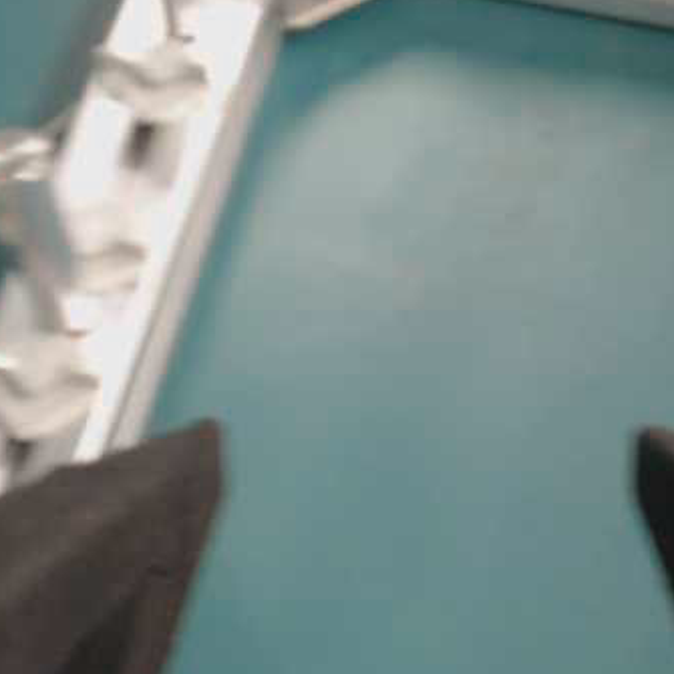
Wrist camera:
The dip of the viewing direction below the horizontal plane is 58 degrees.
